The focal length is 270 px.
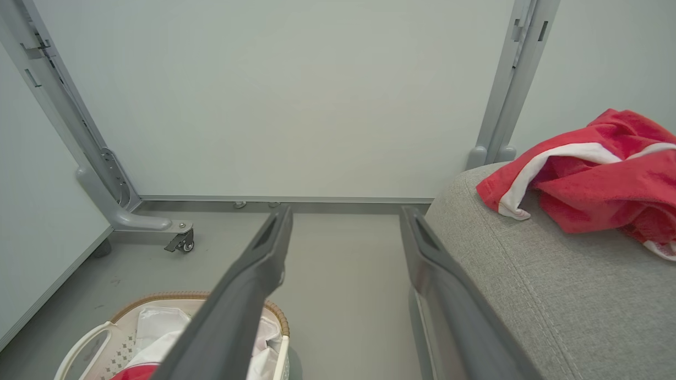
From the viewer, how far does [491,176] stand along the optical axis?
1.053 ft

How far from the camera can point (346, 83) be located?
576 millimetres

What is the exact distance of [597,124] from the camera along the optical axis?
252 millimetres

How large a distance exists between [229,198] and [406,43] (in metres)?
0.606

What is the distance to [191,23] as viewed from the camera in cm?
52.0

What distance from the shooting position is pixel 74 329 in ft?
1.774

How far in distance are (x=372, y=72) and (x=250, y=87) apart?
0.879ft

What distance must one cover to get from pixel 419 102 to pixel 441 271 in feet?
1.893

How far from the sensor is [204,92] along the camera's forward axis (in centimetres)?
60.1

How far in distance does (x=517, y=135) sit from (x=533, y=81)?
12.1 centimetres

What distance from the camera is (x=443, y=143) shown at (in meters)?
0.641

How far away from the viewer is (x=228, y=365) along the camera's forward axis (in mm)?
58

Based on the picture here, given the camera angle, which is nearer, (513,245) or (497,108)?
(513,245)

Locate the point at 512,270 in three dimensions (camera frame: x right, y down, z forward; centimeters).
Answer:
(16.7, 7.8, 25.4)

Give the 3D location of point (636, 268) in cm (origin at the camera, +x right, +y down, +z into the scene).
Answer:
(24.9, 6.5, 21.2)

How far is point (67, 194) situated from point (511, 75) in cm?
99.0

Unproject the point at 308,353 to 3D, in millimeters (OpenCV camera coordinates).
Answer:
(-55, 306, 496)

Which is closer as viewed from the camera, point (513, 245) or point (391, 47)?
point (513, 245)

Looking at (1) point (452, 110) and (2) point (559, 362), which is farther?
(1) point (452, 110)

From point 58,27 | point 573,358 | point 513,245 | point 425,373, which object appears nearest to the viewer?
point 573,358

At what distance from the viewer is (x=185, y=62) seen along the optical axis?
565 millimetres

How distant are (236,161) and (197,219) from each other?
256 millimetres

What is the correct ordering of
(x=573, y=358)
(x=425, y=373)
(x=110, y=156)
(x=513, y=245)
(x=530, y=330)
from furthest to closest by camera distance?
1. (x=110, y=156)
2. (x=425, y=373)
3. (x=513, y=245)
4. (x=530, y=330)
5. (x=573, y=358)
